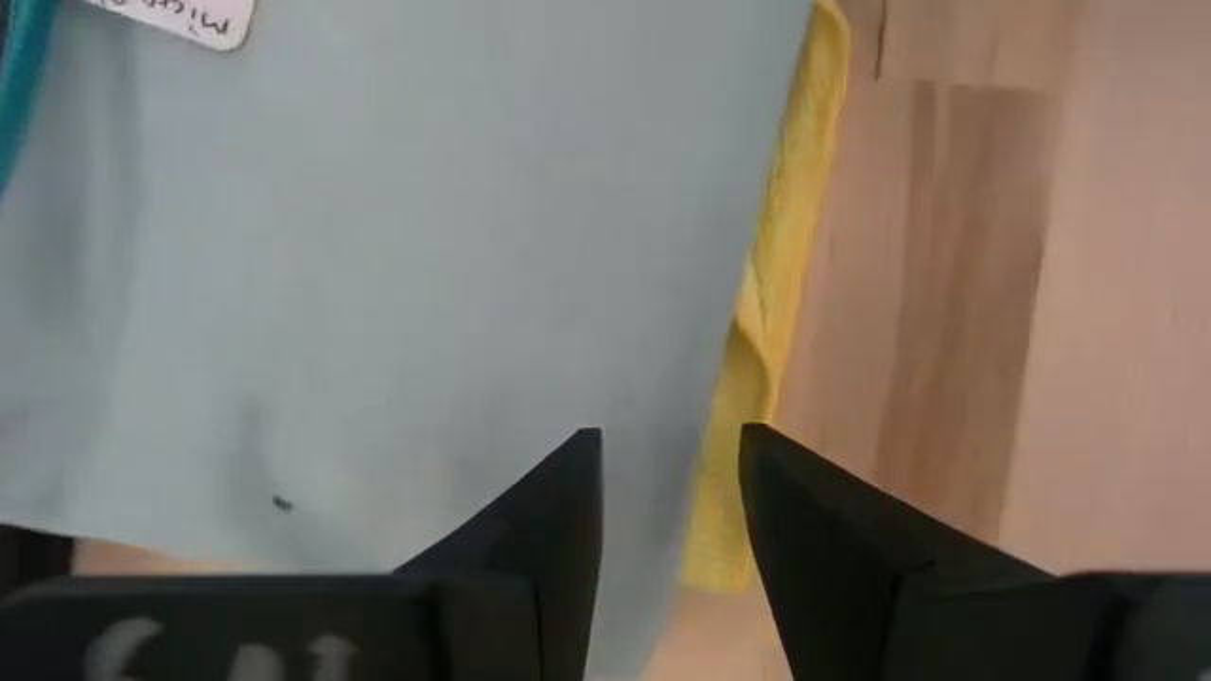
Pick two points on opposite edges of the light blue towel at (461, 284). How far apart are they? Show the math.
Physical size ~ 17.8 cm
Endpoints: (12, 179), (722, 345)
Size in pixels = sqrt((722 - 12)**2 + (345 - 179)**2) = 729 px
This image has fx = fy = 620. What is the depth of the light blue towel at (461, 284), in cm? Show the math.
Depth = focal length * physical size / size in pixels = 620 * 17.8 / 729 = 15.1 cm
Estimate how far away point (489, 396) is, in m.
0.143
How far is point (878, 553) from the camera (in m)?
0.061
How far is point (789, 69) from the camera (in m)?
0.135
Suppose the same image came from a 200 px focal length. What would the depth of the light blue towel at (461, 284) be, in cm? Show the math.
Depth = focal length * physical size / size in pixels = 200 * 17.8 / 729 = 4.9 cm
